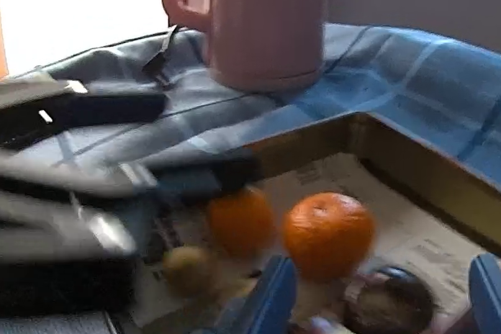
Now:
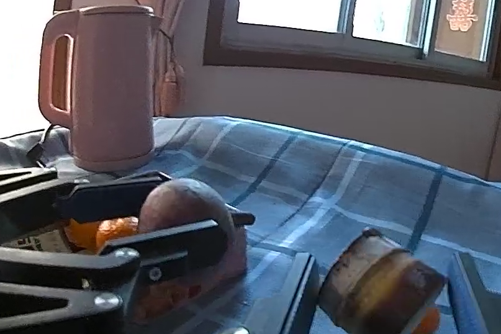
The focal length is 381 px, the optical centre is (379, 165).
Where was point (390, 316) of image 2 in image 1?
moved
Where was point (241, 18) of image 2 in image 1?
out of view
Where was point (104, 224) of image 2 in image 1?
[303, 215]
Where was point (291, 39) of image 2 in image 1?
out of view
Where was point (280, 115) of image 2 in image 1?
[433, 28]
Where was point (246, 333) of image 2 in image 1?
on the gripper
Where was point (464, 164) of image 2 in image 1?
out of view
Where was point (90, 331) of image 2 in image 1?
on the gripper
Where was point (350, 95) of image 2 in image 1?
out of view
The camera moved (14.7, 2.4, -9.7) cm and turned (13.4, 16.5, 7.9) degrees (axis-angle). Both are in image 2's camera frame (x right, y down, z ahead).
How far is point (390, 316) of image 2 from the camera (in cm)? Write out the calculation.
Same point in image 1: it moved, so can't triangulate
Depth ≈ 10.2 cm
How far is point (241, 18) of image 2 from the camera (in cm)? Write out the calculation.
Same point in image 1: out of view, so can't triangulate
Depth ≈ 128.9 cm
